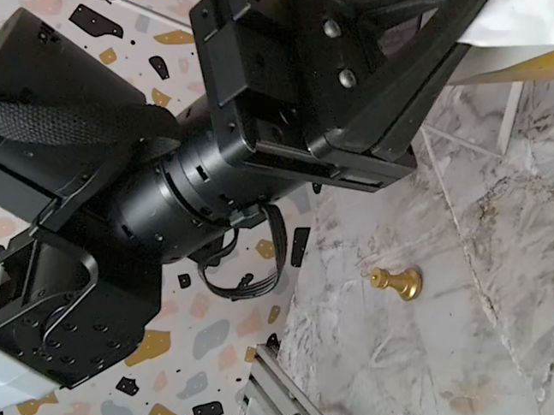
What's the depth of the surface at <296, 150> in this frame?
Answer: about 0.207 m
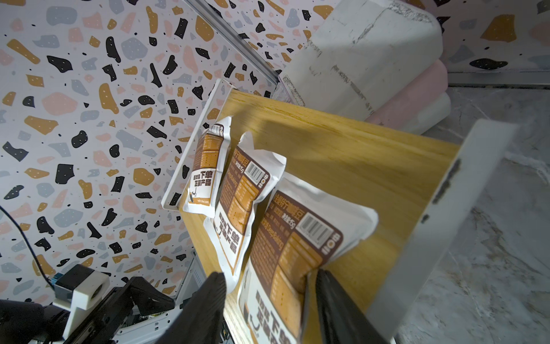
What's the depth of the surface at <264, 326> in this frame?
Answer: about 0.112 m
